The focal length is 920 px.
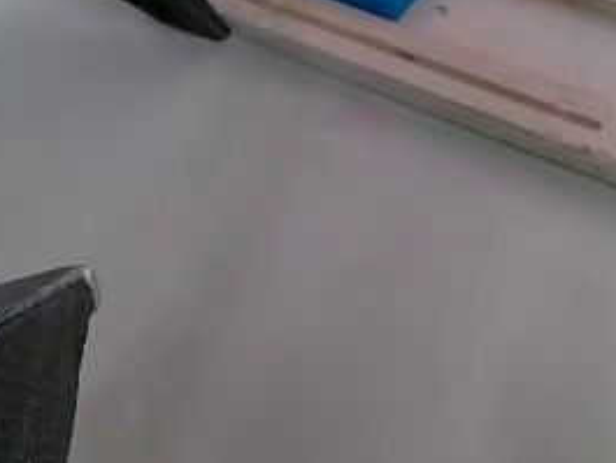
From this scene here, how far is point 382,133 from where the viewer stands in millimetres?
225

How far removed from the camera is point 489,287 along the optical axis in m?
0.193

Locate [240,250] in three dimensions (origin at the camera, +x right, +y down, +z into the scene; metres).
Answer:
(-0.015, 0.004, 0.203)

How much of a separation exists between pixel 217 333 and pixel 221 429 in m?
0.022

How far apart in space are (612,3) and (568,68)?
0.081 feet

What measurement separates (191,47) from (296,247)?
0.076 m

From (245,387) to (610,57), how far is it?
0.126 meters

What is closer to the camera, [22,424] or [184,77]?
[22,424]

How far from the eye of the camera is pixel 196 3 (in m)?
0.244

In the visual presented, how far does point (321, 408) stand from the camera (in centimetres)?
17.5

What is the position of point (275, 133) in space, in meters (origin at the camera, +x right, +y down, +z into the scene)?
(-0.008, -0.024, 0.226)

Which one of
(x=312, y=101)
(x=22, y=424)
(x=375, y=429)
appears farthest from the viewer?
(x=312, y=101)

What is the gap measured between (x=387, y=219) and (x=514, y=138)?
1.50 inches

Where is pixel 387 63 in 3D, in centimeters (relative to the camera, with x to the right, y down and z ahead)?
(2.0, -4.2, 23.5)

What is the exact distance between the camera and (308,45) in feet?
0.789

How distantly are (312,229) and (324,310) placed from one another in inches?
0.91

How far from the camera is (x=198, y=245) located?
20.5 cm

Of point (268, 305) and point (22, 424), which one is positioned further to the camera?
point (268, 305)

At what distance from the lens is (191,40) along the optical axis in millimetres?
249

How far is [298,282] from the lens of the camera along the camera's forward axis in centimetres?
19.6

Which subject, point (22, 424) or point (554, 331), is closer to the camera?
point (22, 424)

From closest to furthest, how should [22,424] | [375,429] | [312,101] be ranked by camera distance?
1. [22,424]
2. [375,429]
3. [312,101]

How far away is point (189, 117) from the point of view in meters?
0.232
